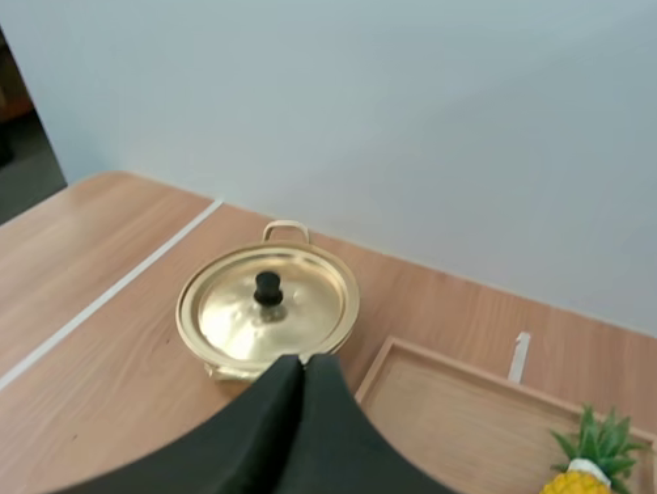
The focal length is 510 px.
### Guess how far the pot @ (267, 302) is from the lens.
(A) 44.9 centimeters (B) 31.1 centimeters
A

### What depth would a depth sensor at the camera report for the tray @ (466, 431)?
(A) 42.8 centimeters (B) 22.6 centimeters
A

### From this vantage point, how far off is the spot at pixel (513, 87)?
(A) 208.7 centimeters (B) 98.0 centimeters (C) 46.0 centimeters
C

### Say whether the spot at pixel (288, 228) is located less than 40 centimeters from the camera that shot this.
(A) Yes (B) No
B

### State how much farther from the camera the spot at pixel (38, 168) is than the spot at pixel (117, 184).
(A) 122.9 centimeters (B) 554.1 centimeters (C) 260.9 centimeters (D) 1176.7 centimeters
A

